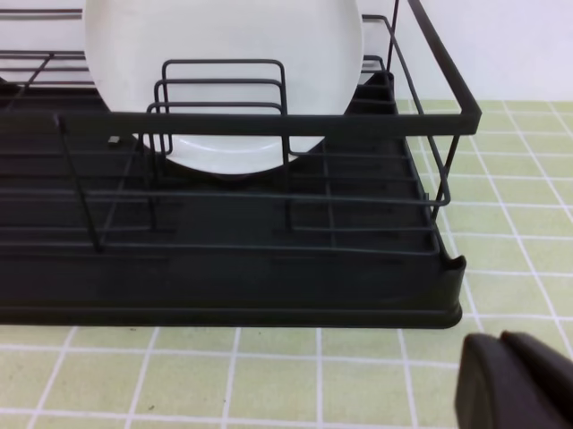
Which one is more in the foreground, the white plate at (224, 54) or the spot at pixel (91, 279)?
The closer one is the spot at pixel (91, 279).
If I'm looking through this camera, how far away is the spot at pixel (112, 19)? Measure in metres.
Looks like 0.398 metres.
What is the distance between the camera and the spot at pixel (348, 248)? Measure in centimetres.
36.2 centimetres, roughly.
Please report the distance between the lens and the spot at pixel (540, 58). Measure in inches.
It's roughly 21.7 inches from the lens.
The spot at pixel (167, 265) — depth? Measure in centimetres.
Around 35.4 centimetres.
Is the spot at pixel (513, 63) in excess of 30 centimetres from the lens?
Yes.
